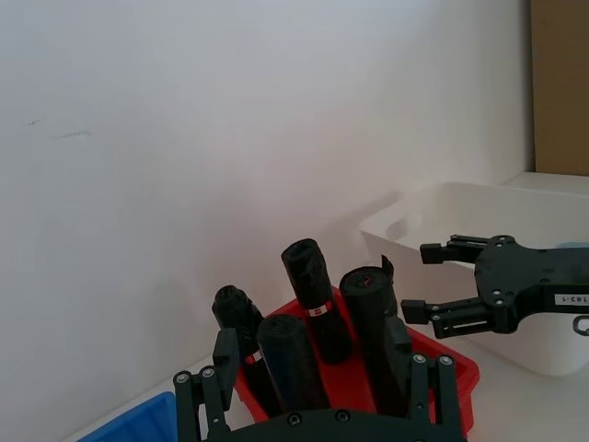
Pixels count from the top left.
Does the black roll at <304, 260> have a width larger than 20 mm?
Yes
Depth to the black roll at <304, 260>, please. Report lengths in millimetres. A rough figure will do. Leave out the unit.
393
